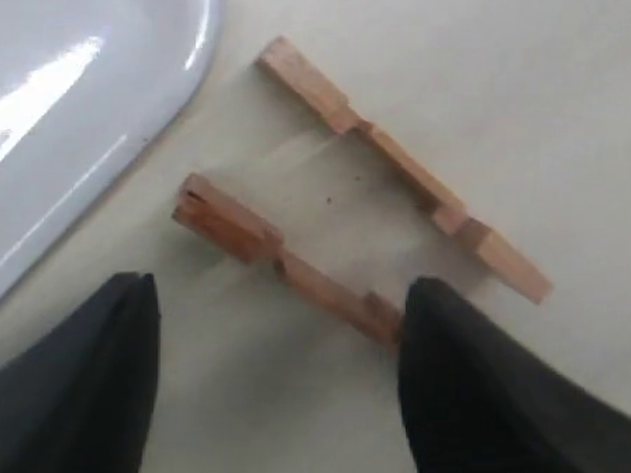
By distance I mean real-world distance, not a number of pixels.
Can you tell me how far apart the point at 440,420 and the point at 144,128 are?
0.082m

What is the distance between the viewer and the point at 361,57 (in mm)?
155

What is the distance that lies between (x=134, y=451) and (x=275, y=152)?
72mm

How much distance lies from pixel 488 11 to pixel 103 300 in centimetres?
10.8

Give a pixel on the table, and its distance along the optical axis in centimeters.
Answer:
[603,24], 16.1 centimeters

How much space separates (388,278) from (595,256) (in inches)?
1.98

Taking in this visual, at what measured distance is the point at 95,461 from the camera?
0.286 ft

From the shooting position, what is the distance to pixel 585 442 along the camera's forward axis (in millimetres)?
72

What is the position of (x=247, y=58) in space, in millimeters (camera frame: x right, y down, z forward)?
(-15, -40, 151)

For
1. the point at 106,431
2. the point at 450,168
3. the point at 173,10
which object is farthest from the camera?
the point at 450,168

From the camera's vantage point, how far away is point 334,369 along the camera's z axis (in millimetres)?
167

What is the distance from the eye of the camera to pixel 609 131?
166mm

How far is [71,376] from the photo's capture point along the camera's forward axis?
8.2 centimetres

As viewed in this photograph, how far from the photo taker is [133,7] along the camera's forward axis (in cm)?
14.4

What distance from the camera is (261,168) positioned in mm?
156

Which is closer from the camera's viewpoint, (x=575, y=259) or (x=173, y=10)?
(x=173, y=10)

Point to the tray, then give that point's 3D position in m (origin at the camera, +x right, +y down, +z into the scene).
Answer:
(10, 37), at (-0.064, -0.042, 0.142)

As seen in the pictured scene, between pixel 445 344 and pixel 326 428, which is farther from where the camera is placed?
pixel 326 428

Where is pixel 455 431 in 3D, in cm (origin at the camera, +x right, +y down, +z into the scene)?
(1.8, 2.6, 9.6)
